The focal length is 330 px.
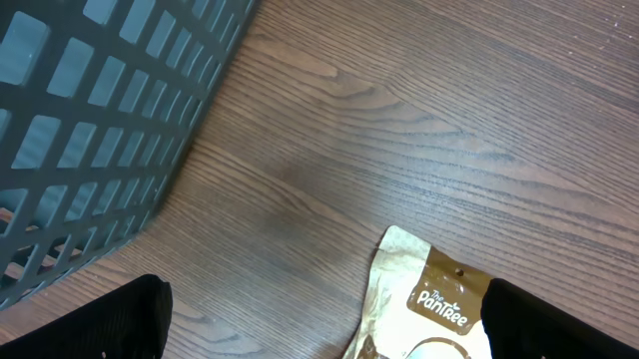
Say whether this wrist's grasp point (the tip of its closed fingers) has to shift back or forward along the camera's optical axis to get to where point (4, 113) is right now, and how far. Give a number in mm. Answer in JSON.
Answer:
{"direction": "forward", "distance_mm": 29}

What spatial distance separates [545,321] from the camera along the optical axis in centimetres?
7.0

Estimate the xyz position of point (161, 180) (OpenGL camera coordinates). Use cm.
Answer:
(-13.9, 0.0, -28.0)

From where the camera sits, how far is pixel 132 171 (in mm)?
224

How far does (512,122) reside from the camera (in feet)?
0.99

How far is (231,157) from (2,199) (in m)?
0.19

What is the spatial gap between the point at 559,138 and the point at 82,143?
1.218ft

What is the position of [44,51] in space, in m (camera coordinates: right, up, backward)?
(-0.108, 0.050, -0.125)

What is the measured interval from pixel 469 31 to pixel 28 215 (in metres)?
0.36

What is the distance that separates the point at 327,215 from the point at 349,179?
0.136 ft

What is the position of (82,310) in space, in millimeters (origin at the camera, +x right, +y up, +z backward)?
(-52, -28, -70)

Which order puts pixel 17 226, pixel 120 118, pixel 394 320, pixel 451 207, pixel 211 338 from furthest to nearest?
1. pixel 211 338
2. pixel 451 207
3. pixel 394 320
4. pixel 120 118
5. pixel 17 226

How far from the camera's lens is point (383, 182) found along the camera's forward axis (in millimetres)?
314

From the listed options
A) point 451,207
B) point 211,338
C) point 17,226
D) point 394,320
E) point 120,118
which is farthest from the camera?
point 211,338

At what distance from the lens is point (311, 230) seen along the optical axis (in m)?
0.32

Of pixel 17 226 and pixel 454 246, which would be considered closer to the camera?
pixel 17 226

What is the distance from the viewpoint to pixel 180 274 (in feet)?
1.10

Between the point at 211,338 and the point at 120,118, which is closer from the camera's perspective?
the point at 120,118

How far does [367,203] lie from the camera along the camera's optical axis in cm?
31.6

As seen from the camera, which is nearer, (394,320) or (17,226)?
(17,226)

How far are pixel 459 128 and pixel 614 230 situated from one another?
0.17 metres

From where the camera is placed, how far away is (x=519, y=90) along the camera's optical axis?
30.2 centimetres

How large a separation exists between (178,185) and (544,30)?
38.5cm

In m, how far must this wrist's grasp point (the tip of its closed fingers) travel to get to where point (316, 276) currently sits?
0.23

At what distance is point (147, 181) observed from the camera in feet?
0.83

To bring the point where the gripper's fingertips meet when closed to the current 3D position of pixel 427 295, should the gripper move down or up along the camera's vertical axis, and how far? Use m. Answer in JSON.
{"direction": "down", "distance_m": 0.070}

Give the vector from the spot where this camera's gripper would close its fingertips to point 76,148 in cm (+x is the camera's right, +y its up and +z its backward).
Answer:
(-12.4, 5.0, -6.9)
